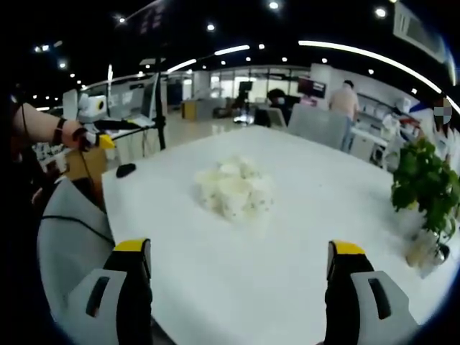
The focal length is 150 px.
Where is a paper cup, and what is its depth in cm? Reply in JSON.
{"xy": [235, 190], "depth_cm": 32.1}
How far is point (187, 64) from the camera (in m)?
4.77
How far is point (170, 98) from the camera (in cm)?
516.7
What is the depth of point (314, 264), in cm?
24.2
